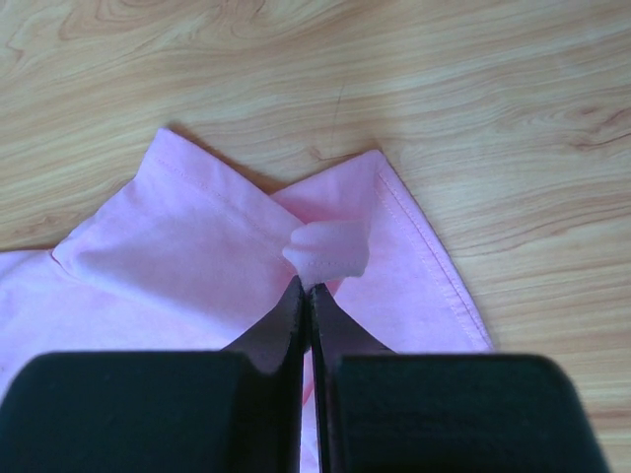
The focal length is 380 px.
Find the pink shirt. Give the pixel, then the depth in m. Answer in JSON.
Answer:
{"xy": [198, 247], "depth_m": 0.217}

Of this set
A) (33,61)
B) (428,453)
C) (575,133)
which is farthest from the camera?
(33,61)

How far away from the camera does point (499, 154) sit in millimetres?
181

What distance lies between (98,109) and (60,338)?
171 millimetres

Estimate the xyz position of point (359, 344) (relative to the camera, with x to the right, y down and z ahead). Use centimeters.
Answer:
(1.0, 2.3, 8.2)

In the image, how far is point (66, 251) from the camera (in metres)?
0.234

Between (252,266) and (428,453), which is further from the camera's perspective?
(252,266)

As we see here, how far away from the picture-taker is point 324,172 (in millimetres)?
195

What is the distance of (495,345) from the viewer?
0.218 meters

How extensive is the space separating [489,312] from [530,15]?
14.6cm

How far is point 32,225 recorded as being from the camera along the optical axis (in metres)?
0.241

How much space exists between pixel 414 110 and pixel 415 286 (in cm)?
9.2

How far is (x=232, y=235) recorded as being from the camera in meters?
0.212

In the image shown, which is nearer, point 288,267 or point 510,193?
point 510,193

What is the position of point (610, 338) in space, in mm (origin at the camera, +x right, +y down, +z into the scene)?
(163, 56, 204)

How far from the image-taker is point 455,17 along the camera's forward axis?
0.164m

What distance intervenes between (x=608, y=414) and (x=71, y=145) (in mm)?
349

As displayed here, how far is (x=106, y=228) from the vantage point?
0.223m
